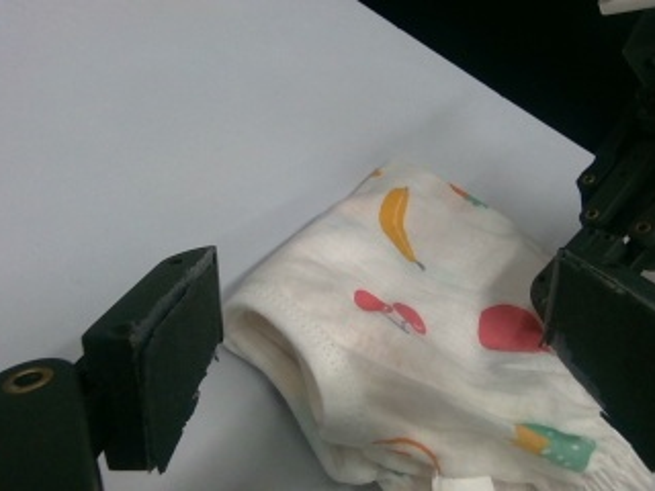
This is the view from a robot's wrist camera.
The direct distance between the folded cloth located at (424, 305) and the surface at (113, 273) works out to 112 mm.
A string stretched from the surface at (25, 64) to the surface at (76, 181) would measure 82 mm.
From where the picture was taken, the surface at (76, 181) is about 173 mm away.
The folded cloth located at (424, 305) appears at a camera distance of 171 mm.
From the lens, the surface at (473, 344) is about 167 mm away.
